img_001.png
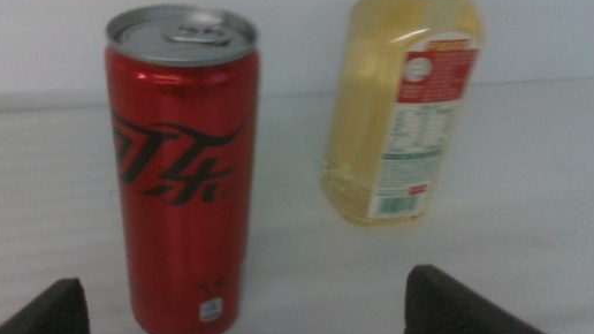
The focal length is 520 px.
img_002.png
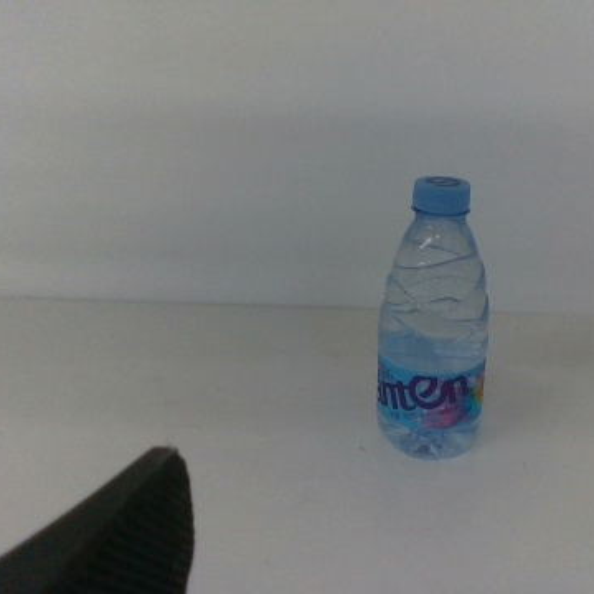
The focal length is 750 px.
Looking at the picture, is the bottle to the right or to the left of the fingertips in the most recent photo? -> right
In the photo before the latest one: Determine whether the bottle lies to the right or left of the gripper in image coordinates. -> right
